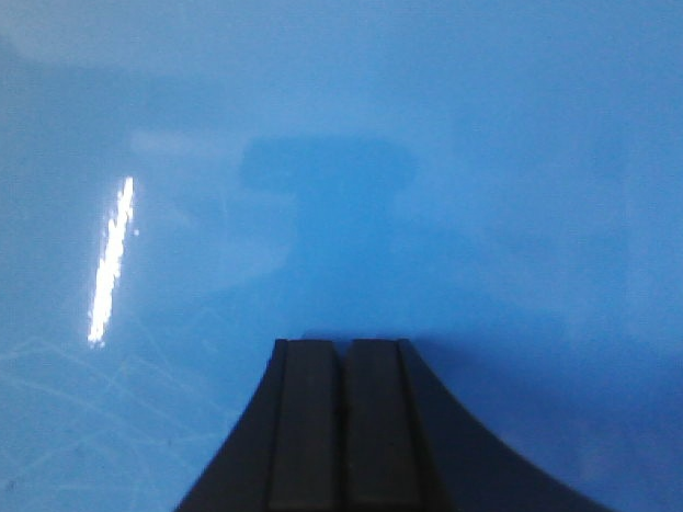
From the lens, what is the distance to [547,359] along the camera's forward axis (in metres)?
0.121

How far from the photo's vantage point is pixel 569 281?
0.396ft

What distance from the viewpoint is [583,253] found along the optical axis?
121 millimetres

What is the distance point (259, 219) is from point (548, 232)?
0.212ft

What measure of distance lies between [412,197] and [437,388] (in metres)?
0.046

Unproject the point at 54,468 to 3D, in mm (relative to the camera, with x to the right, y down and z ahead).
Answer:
(-64, 47, 123)

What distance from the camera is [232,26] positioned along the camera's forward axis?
121mm

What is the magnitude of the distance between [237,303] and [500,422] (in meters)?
0.064

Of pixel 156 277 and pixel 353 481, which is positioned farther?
pixel 156 277

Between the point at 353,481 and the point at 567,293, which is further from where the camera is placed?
the point at 567,293

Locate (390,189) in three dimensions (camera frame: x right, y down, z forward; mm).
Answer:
(11, -15, 121)

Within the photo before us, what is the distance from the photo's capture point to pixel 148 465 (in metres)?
0.123

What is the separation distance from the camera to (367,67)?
0.394 ft

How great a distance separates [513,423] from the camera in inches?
4.77

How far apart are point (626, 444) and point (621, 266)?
0.127 ft

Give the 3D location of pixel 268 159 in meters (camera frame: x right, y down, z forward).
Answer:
(-0.017, -0.022, 0.122)

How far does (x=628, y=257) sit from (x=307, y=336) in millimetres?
73

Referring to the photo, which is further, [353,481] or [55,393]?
[55,393]

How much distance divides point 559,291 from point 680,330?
2.7 centimetres

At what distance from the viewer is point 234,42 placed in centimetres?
12.1

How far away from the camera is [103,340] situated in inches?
4.83
